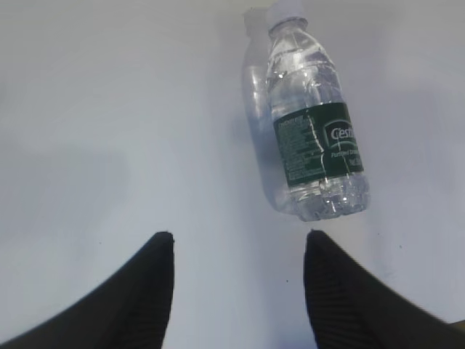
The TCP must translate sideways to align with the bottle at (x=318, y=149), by 0.06 metres right.
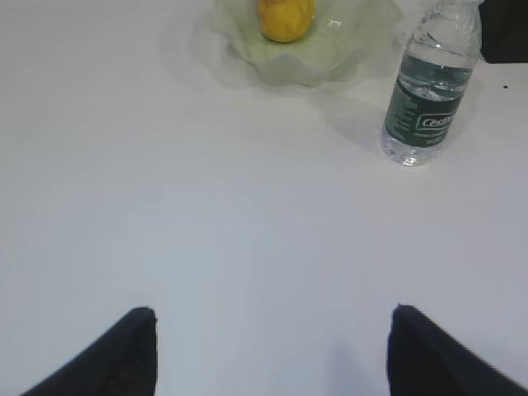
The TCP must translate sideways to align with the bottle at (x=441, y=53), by 0.14 metres right.
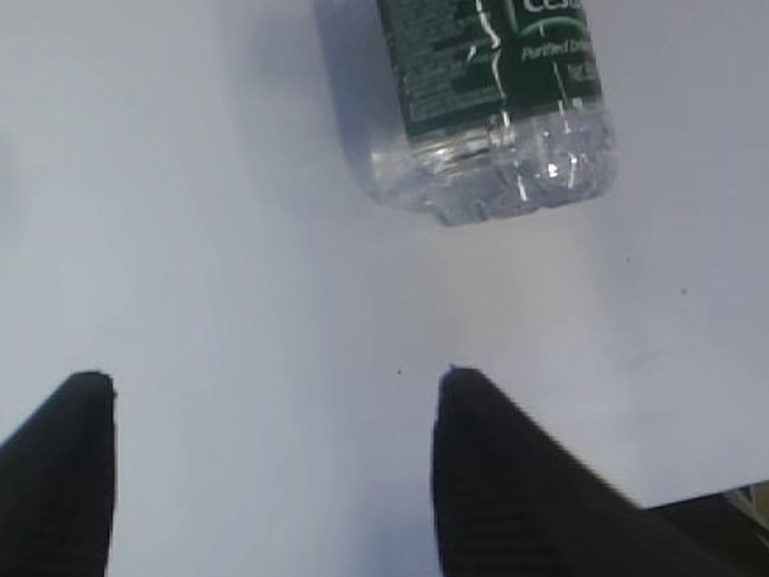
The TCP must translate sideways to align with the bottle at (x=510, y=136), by 0.07 metres right.
